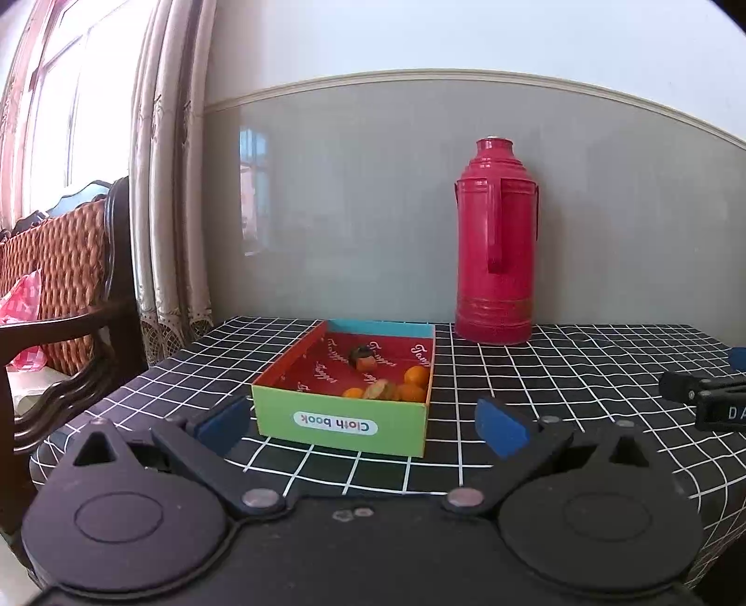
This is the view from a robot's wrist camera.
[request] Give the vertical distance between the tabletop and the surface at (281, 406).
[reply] The surface at (281, 406) is 1.7 in above the tabletop.
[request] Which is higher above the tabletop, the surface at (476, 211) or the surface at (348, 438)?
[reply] Of the surface at (476, 211) and the surface at (348, 438), the surface at (476, 211) is higher.
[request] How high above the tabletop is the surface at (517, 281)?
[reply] Relative to the tabletop, the height of the surface at (517, 281) is 4.2 in.
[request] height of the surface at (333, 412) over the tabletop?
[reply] Measured up from the tabletop, the surface at (333, 412) is at 1.7 in.
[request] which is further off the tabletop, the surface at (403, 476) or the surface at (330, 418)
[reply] Of the surface at (403, 476) and the surface at (330, 418), the surface at (330, 418) is higher.
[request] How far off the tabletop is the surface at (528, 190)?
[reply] The surface at (528, 190) is 10.2 in above the tabletop.
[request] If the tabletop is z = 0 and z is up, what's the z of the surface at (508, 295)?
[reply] The surface at (508, 295) is 3.3 in above the tabletop.
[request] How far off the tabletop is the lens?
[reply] The camera is 8.0 in above the tabletop.
